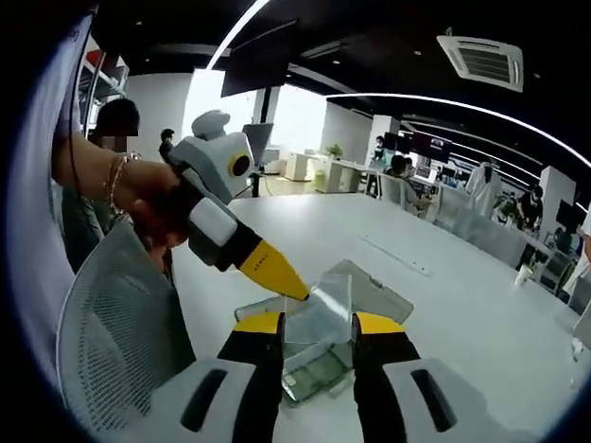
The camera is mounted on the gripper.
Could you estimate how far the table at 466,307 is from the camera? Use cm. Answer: 33.5cm
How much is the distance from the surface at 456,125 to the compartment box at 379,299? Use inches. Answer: 229.5in
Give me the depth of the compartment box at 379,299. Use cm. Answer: 29.3cm
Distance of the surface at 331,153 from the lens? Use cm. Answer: 457.4cm
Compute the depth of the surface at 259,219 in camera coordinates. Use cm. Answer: 69.9cm
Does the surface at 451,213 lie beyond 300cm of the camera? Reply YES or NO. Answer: NO
